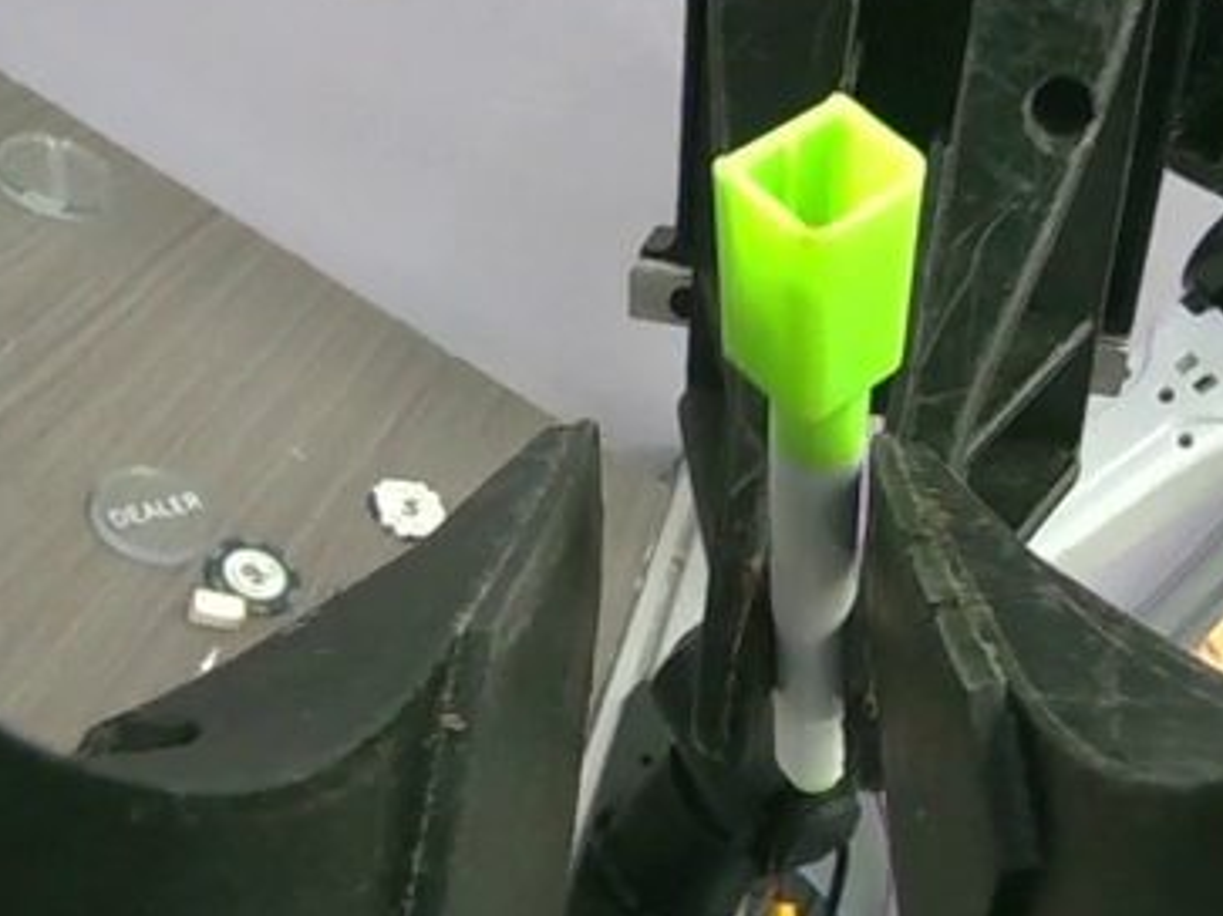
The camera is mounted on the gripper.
The real-world width of the neon green pen cap is close to 1.6 centimeters.
